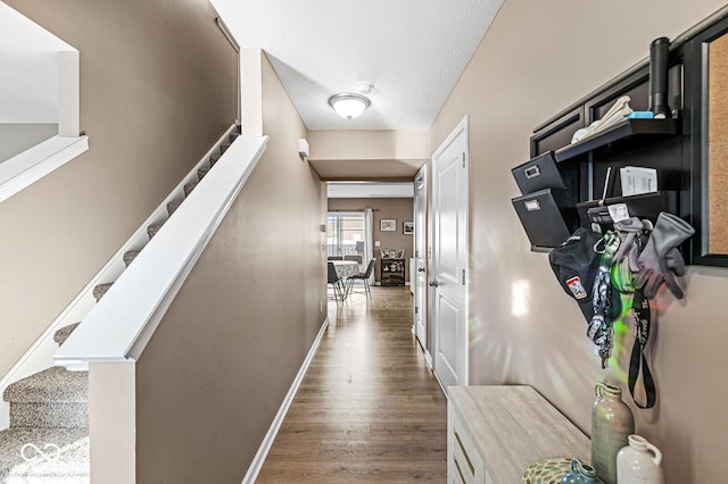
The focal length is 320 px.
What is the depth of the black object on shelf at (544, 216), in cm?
106.6
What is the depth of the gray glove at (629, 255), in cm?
70.0
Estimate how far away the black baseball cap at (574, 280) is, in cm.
84.7
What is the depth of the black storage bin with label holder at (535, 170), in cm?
106.3
